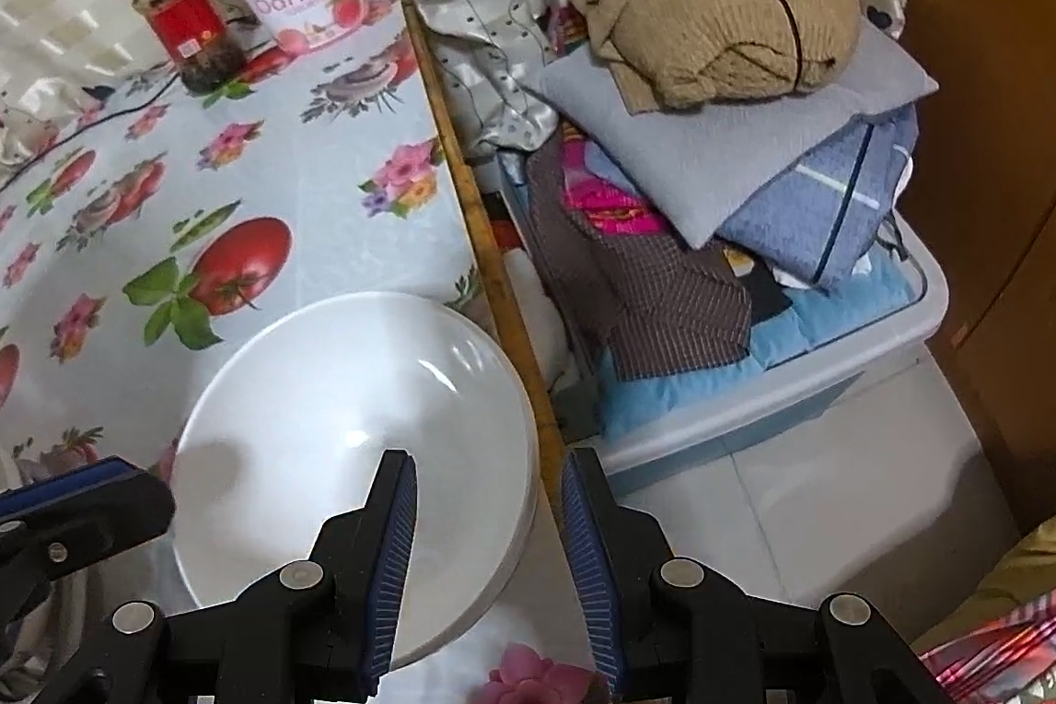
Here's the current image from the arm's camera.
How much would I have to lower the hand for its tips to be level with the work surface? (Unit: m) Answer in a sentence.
The drop is 0.060 m.
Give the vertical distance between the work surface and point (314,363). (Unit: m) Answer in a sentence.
It's 0.049 m up.
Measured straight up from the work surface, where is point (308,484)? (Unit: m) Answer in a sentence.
Its height is 0.031 m.
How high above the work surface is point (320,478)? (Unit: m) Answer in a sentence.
It's 0.030 m up.
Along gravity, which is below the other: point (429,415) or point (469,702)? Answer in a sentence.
It's point (469,702).
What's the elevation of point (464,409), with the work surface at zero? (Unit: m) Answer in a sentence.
It's 0.045 m up.
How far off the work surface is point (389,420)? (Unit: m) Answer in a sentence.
It's 0.032 m up.
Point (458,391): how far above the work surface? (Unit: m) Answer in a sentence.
Its height is 0.046 m.
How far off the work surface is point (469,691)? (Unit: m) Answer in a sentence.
It's 0.000 m up.
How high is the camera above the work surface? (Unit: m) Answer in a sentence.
It's 0.184 m up.
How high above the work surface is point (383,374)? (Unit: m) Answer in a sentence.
Its height is 0.043 m.
